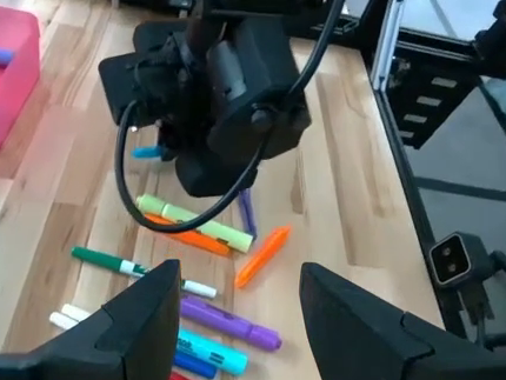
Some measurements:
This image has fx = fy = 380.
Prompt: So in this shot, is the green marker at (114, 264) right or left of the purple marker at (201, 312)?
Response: left

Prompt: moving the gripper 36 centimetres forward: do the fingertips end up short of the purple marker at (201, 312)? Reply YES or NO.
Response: NO

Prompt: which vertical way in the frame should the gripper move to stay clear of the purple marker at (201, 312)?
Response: up

